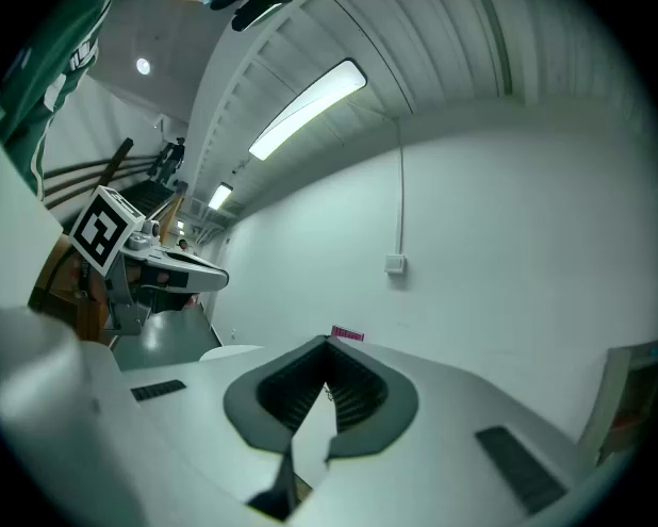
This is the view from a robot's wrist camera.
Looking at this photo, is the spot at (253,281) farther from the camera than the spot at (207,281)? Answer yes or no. Yes
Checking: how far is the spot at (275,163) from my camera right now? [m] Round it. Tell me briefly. I'd say 1.8 metres.
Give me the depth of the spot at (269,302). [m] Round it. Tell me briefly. About 1.3 metres from the camera.
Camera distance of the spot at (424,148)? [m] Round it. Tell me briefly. Approximately 0.8 metres.
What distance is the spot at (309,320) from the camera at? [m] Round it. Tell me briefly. About 1.0 metres from the camera.
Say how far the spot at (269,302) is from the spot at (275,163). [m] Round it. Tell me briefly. 1.7 metres
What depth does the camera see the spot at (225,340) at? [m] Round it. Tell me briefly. 1.8 metres or so.
